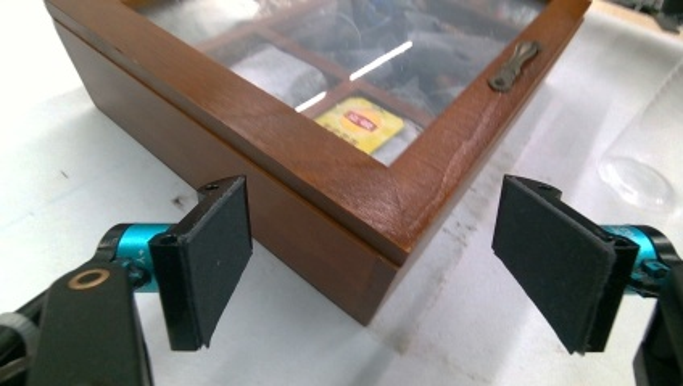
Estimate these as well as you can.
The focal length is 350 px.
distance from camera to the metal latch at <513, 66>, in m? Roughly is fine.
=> That's 0.16 m.
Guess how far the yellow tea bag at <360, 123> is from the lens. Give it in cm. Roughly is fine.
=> Maybe 14 cm.
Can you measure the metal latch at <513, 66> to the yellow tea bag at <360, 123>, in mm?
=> Around 82 mm.
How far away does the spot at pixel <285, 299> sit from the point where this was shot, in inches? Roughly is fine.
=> Estimated at 6 in.
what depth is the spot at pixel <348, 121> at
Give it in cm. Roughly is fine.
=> Approximately 14 cm.
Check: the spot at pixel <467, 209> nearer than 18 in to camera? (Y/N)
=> Y.
